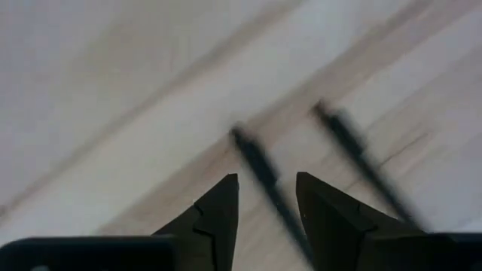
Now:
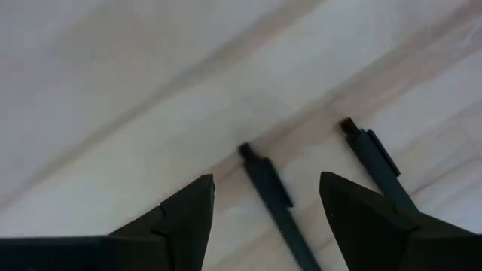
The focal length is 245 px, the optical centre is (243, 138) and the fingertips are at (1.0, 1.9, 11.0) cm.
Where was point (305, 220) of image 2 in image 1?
[290, 191]
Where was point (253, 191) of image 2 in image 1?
[245, 167]
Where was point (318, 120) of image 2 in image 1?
[298, 103]
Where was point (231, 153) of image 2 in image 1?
[225, 133]
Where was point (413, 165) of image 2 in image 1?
[382, 137]
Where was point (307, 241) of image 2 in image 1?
[291, 211]
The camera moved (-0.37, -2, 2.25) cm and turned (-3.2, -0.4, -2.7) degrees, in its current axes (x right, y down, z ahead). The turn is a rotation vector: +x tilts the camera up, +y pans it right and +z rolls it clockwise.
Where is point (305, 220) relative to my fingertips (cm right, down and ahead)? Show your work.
Match in image 1: (290, 191)
Lens distortion: small
With the camera's turn undone = (290, 191) rotated by (3.2, 0.4, 2.7) degrees = (289, 179)
Disparity in y = 179 - 220 = -41 px
Pixels from centre = 179 - 138 = 41 px
Depth = (focal length * move down - pixels from centre * move ahead) / disparity = (245 * (-2) - 41 * 2.25) / (-41) = (-490 - 92.25) / (-41) = -582.25 / (-41) = 14.2 cm
Right of the camera = (x - centre x) * depth / focal length = (305 - 243) * 14.2 / 245 = 3.6 cm
Down from the camera = (y - centre y) * depth / focal length = (220 - 138) * 14.2 / 245 = 4.8 cm
Offset = (right, down, depth) - fingertips = (3.6, 4.8, 14.2) - (1.0, 1.9, 11.0) = (2.6, 2.9, 3.2) cm
Would the fingertips close on that exact spot? no
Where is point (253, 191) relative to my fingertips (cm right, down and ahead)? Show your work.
Match in image 1: (245, 167)
Lens distortion: small
With the camera's turn undone = (245, 167) rotated by (3.2, 0.4, 2.7) degrees = (246, 153)
Disparity in y = 153 - 191 = -38 px
Pixels from centre = 153 - 138 = 15 px
Depth = (focal length * move down - pixels from centre * move ahead) / disparity = (245 * (-2) - 15 * 2.25) / (-38) = (-490 - 33.75) / (-38) = -523.75 / (-38) = 13.8 cm
Right of the camera = (x - centre x) * depth / focal length = (253 - 243) * 13.8 / 245 = 0.6 cm
Down from the camera = (y - centre y) * depth / focal length = (191 - 138) * 13.8 / 245 = 3.0 cm
Offset = (right, down, depth) - fingertips = (0.6, 3.0, 13.8) - (1.0, 1.9, 11.0) = (-0.4, 1.1, 2.8) cm
Would the fingertips close on that exact spot? no
